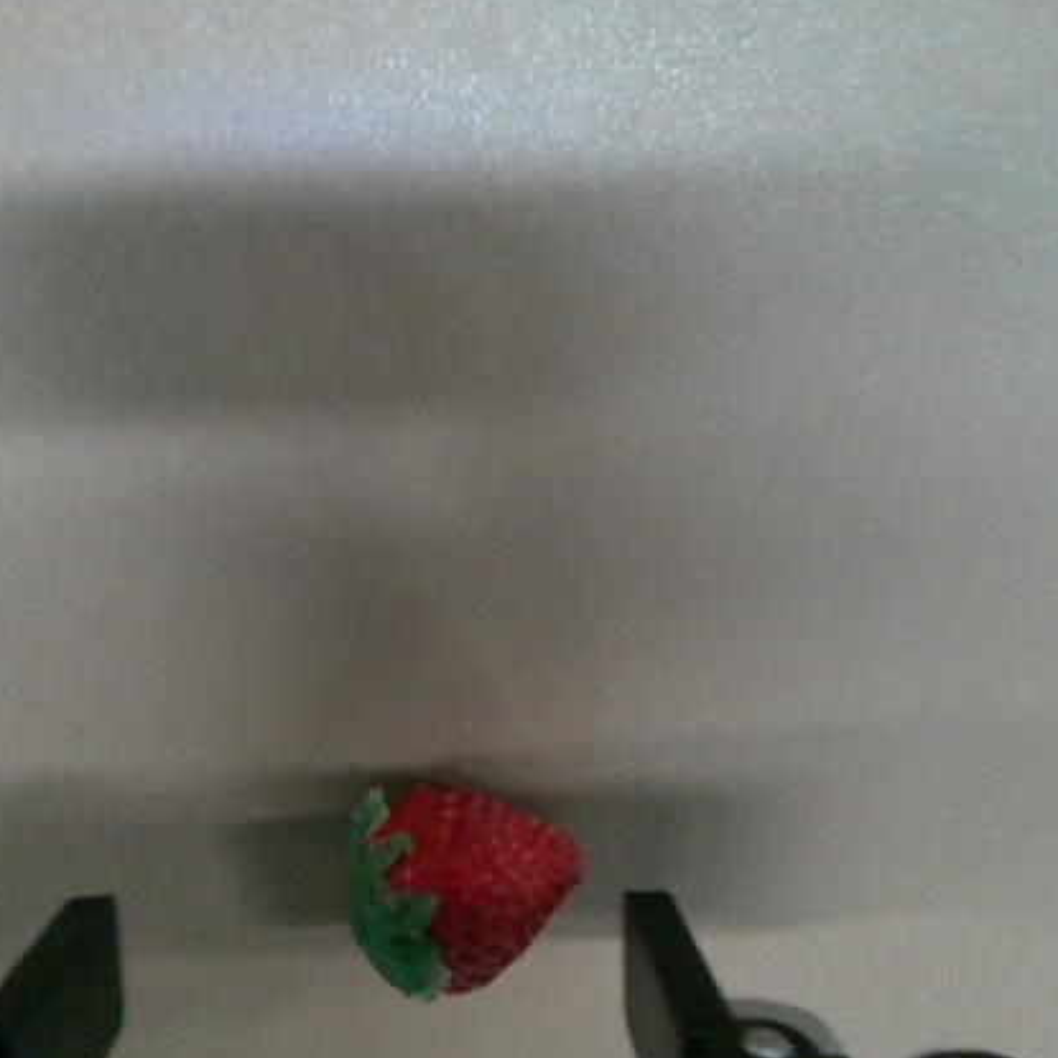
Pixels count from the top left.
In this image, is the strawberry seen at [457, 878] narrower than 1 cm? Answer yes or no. no
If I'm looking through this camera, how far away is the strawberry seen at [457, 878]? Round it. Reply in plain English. Along the camera's viewing axis, the strawberry seen at [457, 878] is 0.14 m out.
